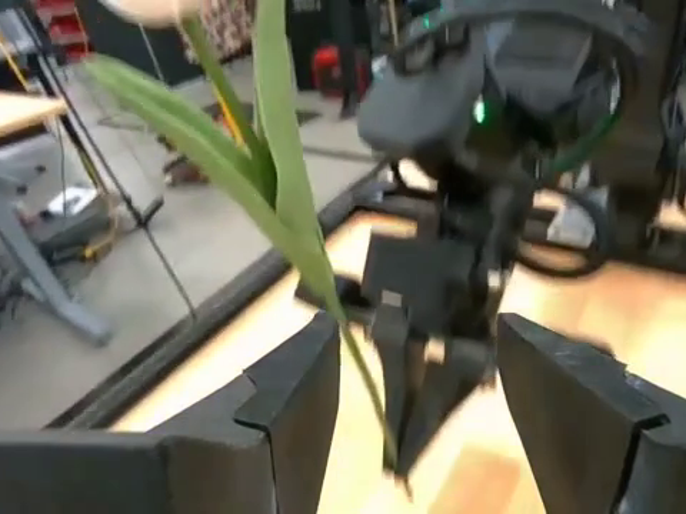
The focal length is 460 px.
Query: Which has the lower depth value, the point at (39, 311) or the point at (346, 94)?
Result: point at (39, 311)
Query: Depth to the point at (446, 206), please. Answer in m.
Result: 0.26
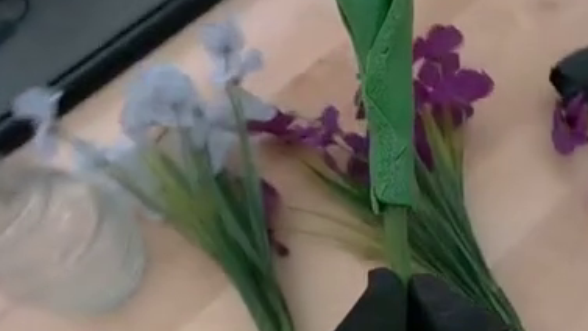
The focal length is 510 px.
Query: Which has the lower depth value, the point at (493, 300) or the point at (222, 194)?
Result: point at (493, 300)
Query: Depth to the point at (27, 41), please. Answer in m.
Result: 2.08
